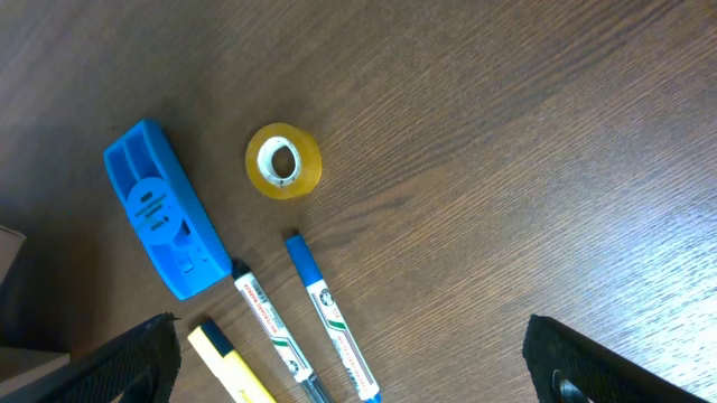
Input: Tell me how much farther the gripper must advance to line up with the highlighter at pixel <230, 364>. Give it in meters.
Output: 0.14 m
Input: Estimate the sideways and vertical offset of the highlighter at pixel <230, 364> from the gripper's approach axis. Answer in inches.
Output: left 4 in; down 7 in
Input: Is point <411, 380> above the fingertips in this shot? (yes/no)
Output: no
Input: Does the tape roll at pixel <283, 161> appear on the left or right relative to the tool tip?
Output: left
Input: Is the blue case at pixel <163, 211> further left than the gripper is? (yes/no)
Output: yes
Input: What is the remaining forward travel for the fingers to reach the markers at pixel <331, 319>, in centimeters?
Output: 14 cm
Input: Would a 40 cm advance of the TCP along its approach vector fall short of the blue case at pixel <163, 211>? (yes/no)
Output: no
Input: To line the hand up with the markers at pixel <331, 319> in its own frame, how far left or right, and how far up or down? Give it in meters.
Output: left 0.02 m; down 0.12 m
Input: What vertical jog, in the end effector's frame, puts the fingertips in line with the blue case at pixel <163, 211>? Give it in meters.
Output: down 0.06 m
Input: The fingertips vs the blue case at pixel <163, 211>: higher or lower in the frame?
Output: lower
